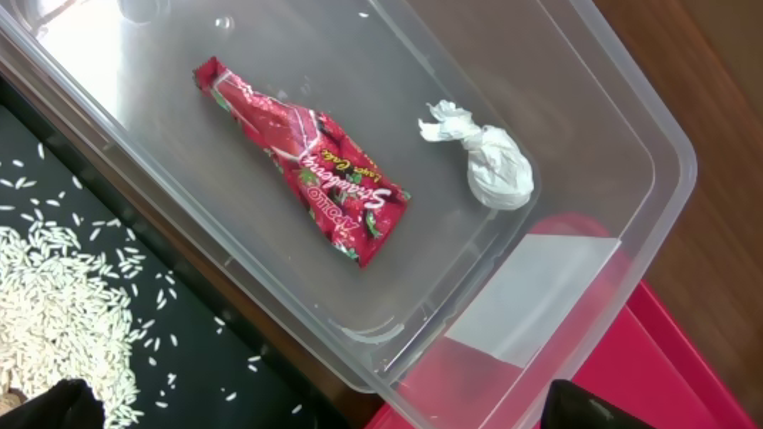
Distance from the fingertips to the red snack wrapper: 18 cm.
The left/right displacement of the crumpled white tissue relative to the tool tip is 10 cm to the right.
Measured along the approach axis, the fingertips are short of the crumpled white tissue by 19 cm.
